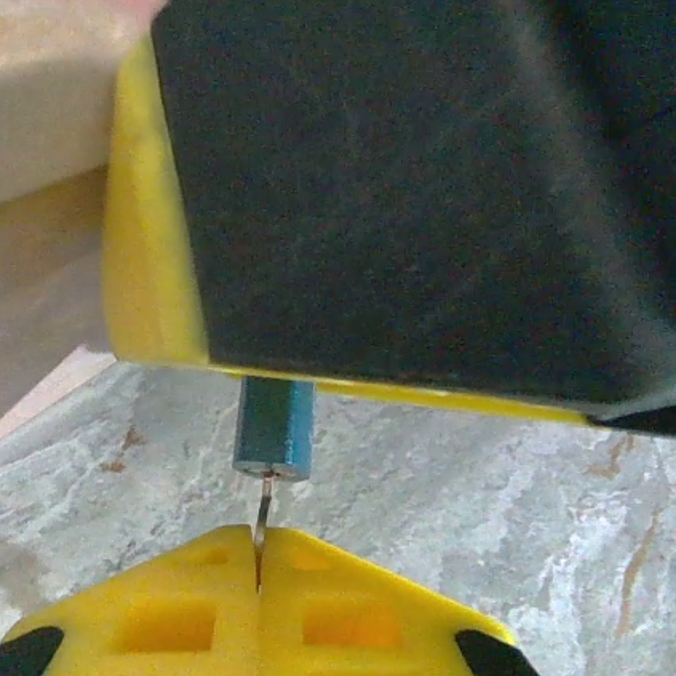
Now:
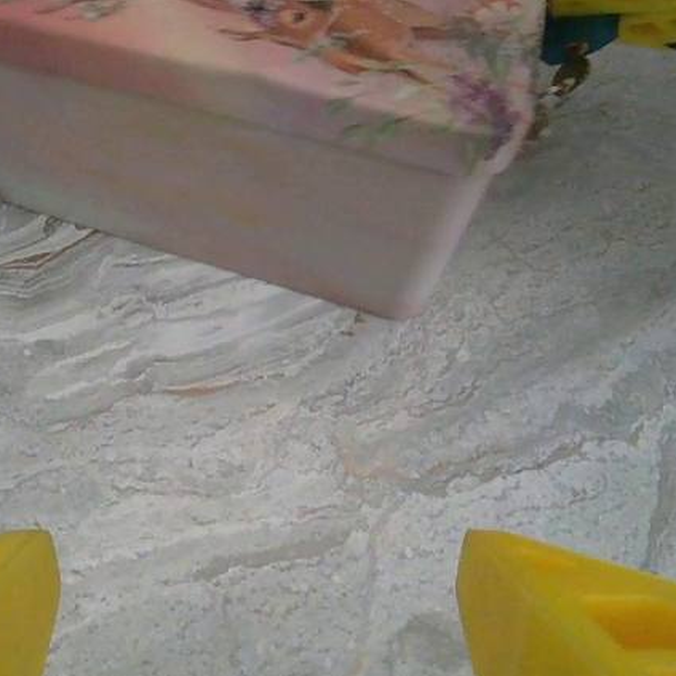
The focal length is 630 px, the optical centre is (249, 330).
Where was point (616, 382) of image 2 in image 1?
[509, 508]
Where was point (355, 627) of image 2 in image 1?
out of view
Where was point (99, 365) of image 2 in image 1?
out of view
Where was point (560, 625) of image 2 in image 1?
on the gripper
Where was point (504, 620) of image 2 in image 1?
on the gripper
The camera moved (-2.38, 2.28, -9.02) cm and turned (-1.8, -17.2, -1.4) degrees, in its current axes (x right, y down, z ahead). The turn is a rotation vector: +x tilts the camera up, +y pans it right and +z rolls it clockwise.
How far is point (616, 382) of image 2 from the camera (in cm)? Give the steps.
Same point in image 1: (509, 508)
Lens distortion: small
Corrected for the turn = (509, 508) rotated by (1.8, 17.2, 1.4) degrees = (761, 530)
Shift in y = 530 - 382 = 148 px
Pixels from centre = 530 - 330 = 200 px
Depth = (focal length * move down - pixels from centre * move ahead) / shift = (630 * 2.28 - 200 * (-9.02)) / 148 = (1436.4 - (-1804)) / 148 = 3240.4 / 148 = 21.9 cm
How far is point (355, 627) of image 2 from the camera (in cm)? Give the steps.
Same point in image 1: out of view, so can't triangulate
Depth: about 17.1 cm
